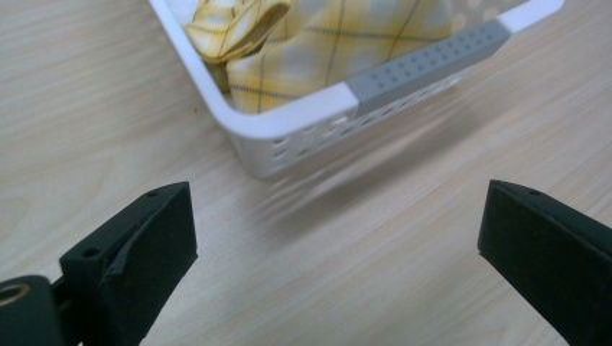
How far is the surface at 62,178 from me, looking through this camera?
approx. 16.4 cm
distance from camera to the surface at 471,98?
approx. 21.2 cm
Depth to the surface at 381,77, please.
approx. 11.4 cm
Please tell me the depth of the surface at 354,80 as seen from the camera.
approx. 11.3 cm
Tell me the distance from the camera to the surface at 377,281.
approx. 16.0 cm
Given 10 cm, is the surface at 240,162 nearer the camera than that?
no
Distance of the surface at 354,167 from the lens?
approx. 18.3 cm
